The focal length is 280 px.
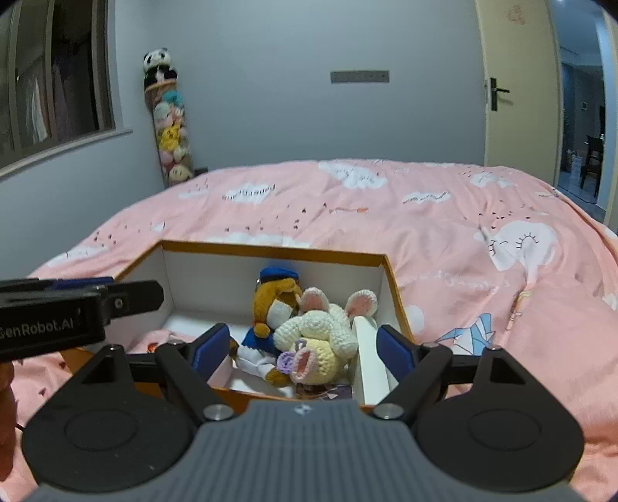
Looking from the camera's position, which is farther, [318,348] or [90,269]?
[90,269]

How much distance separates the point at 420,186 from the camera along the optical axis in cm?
88.3

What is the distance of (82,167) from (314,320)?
5.927ft

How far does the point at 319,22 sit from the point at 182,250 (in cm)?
213.0

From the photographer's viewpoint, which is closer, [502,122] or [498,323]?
[498,323]

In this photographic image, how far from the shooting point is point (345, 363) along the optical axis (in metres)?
0.272

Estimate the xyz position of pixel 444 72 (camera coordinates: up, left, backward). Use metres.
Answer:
(1.363, -1.020, -1.578)

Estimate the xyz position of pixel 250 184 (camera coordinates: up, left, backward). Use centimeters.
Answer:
(24.3, 17.0, -88.5)

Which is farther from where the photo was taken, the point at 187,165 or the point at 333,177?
the point at 187,165

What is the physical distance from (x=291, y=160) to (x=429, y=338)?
203.3 cm

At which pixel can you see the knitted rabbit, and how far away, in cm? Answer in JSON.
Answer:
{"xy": [321, 336], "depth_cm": 27.6}

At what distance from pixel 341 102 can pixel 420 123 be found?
0.599 meters

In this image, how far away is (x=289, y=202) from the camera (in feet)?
2.464

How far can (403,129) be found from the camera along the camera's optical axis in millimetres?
1865

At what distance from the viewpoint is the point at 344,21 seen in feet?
5.067

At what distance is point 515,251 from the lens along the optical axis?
0.414m

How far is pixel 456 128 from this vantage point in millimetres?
1751

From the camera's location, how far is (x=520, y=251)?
0.409 m

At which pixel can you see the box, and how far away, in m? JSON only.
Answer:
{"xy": [270, 253], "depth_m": 0.343}
